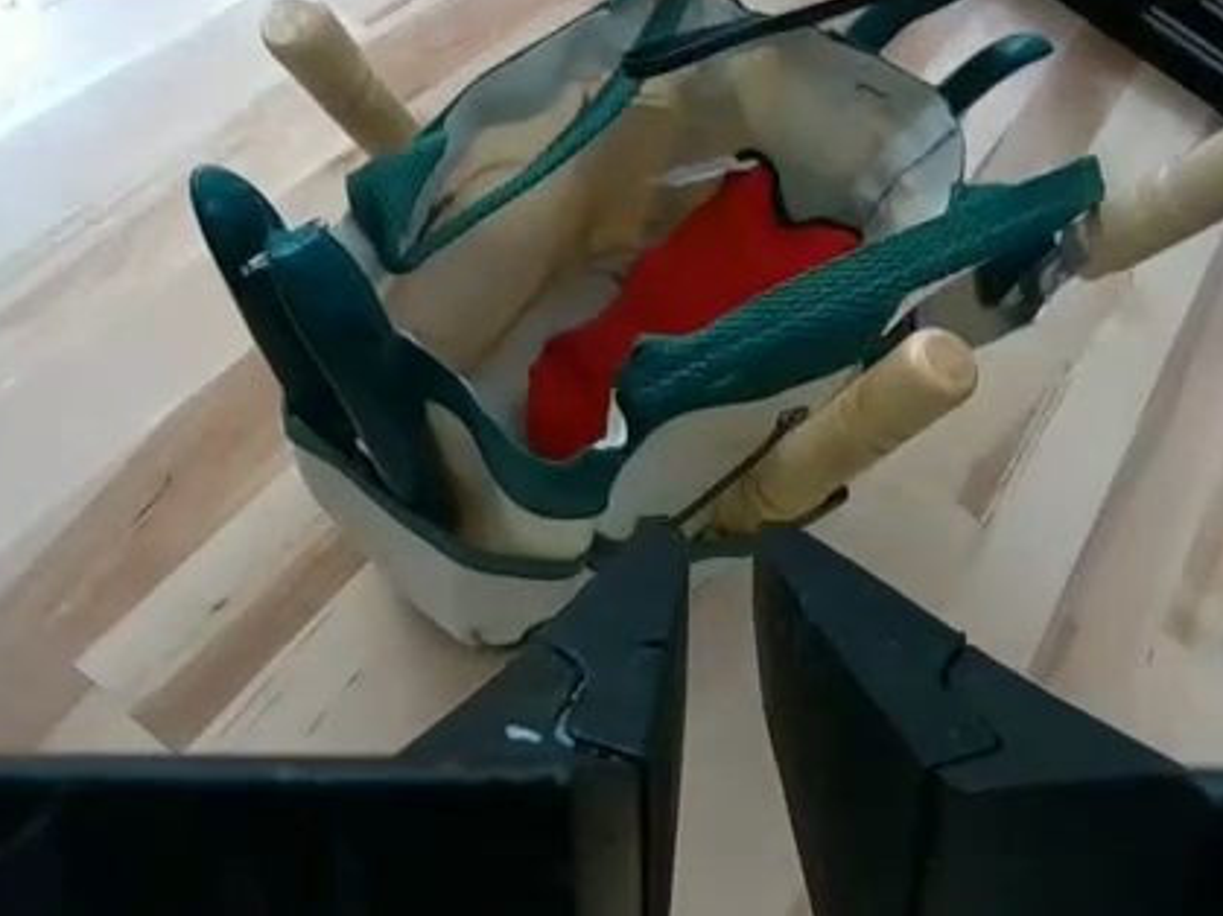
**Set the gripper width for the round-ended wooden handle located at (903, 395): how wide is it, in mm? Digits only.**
17

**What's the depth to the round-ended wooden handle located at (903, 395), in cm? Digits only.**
20

